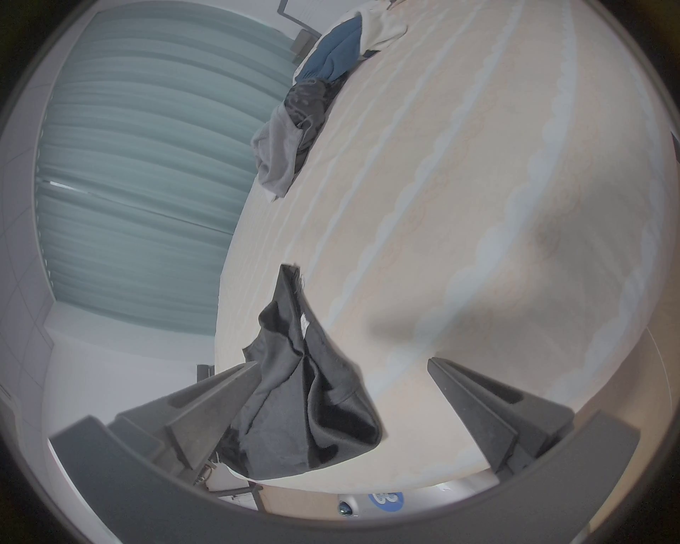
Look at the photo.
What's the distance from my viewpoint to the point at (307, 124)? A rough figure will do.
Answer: 306 mm
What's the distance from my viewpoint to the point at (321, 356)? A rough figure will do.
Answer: 174 mm
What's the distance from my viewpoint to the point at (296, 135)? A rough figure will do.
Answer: 315 mm
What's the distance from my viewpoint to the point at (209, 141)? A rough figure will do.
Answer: 1015 mm
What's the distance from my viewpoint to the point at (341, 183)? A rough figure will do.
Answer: 211 mm
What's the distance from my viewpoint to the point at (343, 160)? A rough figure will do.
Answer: 223 mm
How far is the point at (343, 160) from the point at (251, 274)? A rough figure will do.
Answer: 381 mm
